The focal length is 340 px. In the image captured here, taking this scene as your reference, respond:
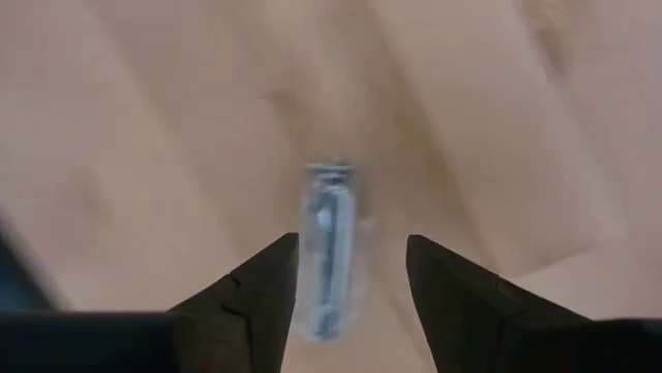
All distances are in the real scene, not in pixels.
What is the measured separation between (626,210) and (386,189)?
3.45 inches

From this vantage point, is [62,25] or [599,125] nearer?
[599,125]

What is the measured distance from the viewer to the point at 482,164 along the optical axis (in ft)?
0.421

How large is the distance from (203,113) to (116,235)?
81mm

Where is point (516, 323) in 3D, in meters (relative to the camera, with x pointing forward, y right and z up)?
(0.056, 0.032, -0.023)

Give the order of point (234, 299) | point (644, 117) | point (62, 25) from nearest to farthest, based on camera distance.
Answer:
point (234, 299) → point (644, 117) → point (62, 25)

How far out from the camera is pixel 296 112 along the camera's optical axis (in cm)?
13.7

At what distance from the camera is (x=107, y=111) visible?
15.4 cm

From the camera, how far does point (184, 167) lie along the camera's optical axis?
15.3 centimetres

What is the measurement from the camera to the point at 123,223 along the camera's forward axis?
0.545ft

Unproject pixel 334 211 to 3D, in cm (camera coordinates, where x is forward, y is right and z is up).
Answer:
(13.5, 0.3, -0.9)

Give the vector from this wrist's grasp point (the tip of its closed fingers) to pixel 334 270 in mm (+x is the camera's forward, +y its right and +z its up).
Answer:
(30, -8, -16)

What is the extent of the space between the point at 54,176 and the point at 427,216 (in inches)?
7.16

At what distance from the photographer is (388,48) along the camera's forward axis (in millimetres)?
126

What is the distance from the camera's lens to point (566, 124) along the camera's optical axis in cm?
12.0

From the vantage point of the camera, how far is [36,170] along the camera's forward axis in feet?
0.554

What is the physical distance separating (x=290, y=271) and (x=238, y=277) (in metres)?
0.018

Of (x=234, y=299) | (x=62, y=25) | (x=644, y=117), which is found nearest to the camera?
(x=234, y=299)

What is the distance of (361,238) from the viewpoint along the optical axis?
143mm

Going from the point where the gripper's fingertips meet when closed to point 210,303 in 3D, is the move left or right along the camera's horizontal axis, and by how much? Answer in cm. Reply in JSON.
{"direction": "left", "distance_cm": 3.2}

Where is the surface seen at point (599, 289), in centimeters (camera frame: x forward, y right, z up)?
(13.0, 10.6, -3.9)

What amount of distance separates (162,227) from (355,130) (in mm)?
104

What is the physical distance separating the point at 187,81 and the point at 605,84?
15.9 cm

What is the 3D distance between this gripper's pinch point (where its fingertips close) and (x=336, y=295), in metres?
0.042

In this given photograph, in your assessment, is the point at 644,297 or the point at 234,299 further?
the point at 644,297

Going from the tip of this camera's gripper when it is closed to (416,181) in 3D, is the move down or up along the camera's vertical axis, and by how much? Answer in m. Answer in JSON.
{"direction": "up", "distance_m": 0.021}

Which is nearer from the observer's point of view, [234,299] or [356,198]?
[234,299]
